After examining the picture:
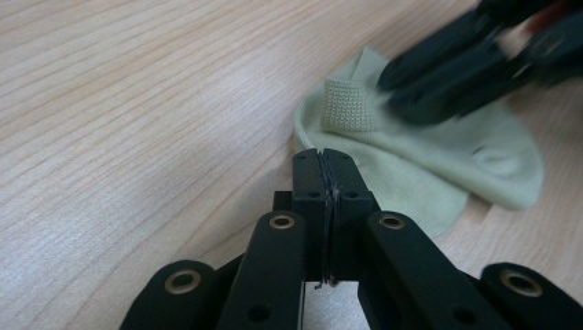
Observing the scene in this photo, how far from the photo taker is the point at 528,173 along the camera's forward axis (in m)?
0.124

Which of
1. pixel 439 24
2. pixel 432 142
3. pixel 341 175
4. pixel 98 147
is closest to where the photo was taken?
pixel 341 175

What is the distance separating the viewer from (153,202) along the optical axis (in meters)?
0.103

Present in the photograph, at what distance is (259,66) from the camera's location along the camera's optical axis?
0.449 ft

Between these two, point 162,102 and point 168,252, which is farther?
point 162,102

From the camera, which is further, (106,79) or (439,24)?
(439,24)

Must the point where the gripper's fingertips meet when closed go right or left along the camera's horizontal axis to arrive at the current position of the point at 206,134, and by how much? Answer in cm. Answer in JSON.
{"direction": "left", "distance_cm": 4.3}

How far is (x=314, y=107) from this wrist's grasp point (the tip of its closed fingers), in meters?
0.033

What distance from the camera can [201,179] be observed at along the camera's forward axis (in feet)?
0.359

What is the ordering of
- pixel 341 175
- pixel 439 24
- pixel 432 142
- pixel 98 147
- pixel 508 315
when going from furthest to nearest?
1. pixel 439 24
2. pixel 432 142
3. pixel 98 147
4. pixel 341 175
5. pixel 508 315

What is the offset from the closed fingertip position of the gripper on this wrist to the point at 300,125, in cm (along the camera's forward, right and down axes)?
(0.1, -0.6, -2.3)

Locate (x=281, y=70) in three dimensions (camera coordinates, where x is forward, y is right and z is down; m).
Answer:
(0.138, -0.005, -0.044)

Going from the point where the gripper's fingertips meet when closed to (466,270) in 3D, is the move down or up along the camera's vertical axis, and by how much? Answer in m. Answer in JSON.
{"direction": "down", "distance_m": 0.032}

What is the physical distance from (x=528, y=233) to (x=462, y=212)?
0.100 feet

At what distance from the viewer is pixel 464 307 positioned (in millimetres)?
47

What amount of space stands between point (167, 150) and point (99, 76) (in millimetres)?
44

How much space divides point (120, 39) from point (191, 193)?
80mm

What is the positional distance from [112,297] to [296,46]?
12.7 cm

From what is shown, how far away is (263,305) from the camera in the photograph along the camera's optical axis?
49 millimetres

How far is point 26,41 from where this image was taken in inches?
4.76

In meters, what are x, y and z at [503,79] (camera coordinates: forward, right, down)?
(0.096, 0.069, -0.028)

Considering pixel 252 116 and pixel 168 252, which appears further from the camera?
pixel 252 116

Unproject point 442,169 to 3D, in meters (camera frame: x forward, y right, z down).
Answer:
(0.124, 0.062, 0.002)

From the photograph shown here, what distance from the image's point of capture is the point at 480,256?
116 mm

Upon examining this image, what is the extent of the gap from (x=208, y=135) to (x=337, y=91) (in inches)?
2.09

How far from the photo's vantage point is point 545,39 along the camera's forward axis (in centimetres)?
8.5

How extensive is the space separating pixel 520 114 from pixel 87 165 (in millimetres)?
200
